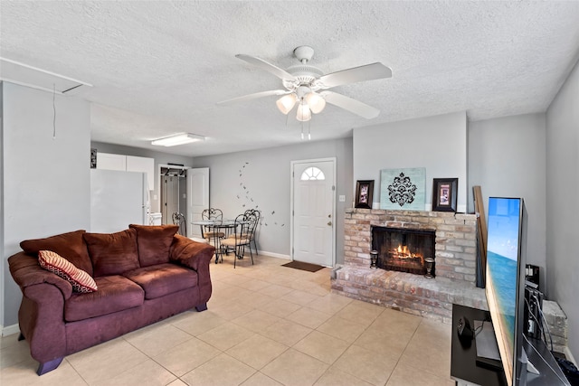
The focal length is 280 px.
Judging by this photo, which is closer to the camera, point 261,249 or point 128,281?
point 128,281

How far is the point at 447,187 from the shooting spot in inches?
136

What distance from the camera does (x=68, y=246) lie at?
8.69 ft

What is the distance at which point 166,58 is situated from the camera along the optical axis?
211 centimetres

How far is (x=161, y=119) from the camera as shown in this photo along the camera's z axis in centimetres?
388

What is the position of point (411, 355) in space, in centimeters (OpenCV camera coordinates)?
(104, 139, 236)

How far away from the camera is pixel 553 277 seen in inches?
115

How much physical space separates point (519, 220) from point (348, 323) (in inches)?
93.8

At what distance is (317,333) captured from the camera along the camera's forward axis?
273cm

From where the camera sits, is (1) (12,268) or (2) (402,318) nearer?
(1) (12,268)

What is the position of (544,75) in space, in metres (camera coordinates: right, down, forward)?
(2.16, -1.00, 2.34)

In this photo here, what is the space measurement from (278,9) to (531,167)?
3.61 meters

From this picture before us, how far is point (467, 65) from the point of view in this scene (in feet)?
7.13

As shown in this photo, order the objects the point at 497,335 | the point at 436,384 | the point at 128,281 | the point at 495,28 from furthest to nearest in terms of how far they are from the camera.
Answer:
the point at 128,281 > the point at 436,384 > the point at 495,28 > the point at 497,335

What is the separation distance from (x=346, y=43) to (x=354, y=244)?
289cm

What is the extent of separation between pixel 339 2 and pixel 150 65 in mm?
1579

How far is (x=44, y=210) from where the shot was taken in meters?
2.78

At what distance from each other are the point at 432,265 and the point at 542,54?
8.11ft

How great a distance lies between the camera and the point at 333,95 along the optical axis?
82.1 inches

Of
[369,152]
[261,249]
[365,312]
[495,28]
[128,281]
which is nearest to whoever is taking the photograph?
[495,28]

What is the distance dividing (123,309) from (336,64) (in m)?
2.82

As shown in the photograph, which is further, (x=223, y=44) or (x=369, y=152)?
(x=369, y=152)

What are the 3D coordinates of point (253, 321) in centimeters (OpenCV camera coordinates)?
(-38, 138, 297)
